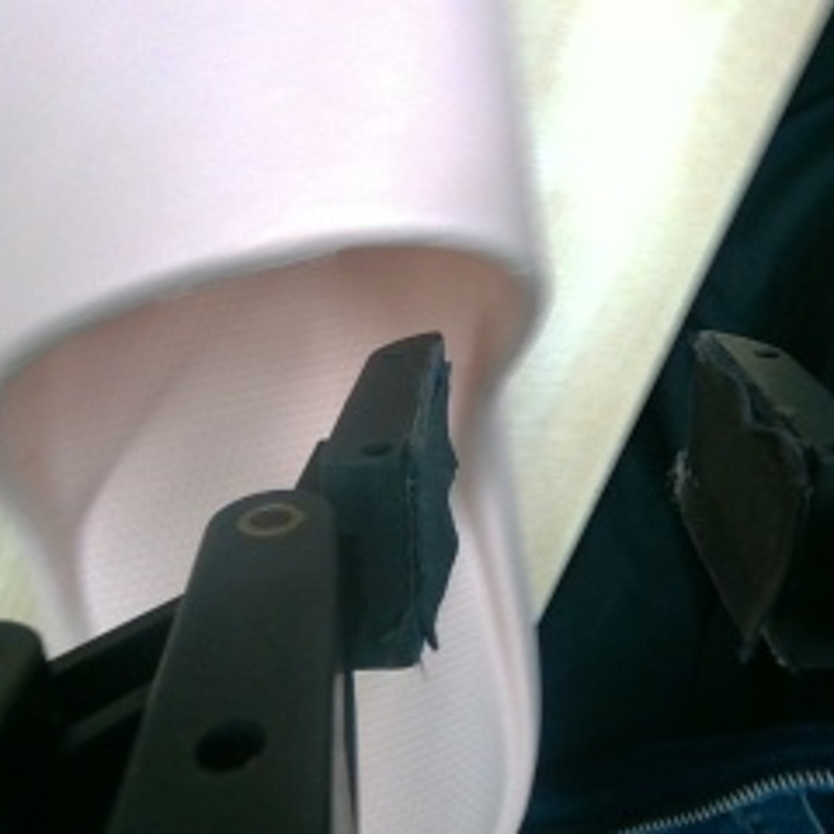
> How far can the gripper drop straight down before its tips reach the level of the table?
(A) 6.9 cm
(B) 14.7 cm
A
